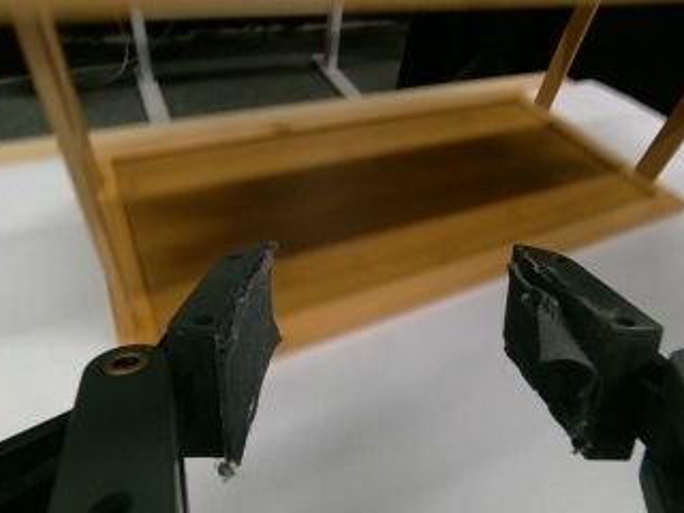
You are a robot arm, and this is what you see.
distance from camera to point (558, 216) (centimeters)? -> 37.4 cm.
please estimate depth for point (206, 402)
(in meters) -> 0.073 m.
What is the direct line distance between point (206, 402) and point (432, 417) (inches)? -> 7.6 in.
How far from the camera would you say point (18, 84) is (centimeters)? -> 165.4 cm.
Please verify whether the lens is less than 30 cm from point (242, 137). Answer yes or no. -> No.
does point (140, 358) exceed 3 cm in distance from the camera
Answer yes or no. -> Yes.
